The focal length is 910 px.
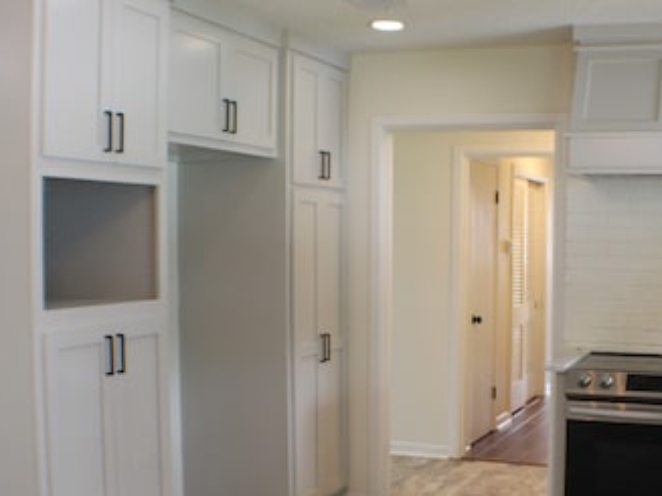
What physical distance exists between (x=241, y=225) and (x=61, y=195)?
0.86 metres

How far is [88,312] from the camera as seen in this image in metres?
3.23

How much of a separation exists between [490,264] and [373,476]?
88.0 inches

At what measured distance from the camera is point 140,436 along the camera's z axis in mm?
3463

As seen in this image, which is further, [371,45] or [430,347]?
[430,347]

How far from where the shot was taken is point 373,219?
4.78 m

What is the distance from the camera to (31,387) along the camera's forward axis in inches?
119

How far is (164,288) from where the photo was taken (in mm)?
3566

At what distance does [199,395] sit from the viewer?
455cm

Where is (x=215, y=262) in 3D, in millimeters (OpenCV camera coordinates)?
(-547, 73, 4488)

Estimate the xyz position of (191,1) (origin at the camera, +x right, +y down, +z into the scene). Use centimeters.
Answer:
(-54, -97, 378)

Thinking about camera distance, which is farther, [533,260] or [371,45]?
[533,260]

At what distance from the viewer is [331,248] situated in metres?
4.70

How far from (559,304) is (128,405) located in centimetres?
206

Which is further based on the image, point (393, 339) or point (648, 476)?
point (393, 339)

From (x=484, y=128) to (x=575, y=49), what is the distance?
2.34 feet

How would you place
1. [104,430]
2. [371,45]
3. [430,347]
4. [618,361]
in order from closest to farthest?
[104,430], [618,361], [371,45], [430,347]

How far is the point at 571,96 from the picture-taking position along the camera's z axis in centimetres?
411

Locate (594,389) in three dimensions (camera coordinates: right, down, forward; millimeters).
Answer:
(1086, 584, 3662)

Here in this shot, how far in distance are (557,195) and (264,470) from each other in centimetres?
193

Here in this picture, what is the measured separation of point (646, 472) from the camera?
359cm

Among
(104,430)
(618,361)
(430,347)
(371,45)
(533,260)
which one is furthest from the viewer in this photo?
(533,260)

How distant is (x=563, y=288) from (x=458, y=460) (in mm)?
2040
